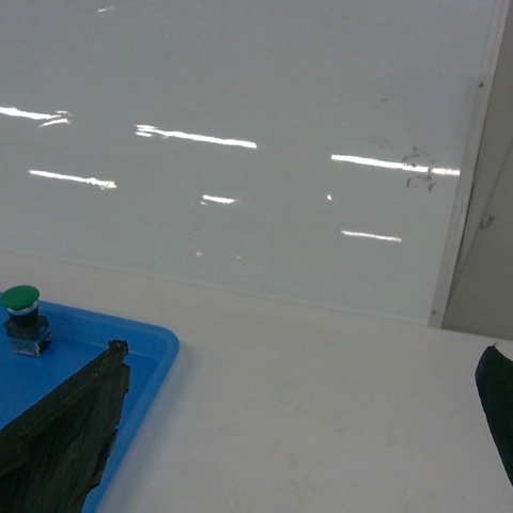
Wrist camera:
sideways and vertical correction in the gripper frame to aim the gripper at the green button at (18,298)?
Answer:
The gripper should go 265 mm left and 180 mm down.
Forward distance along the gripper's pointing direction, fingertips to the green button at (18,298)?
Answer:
Something like 283 mm.
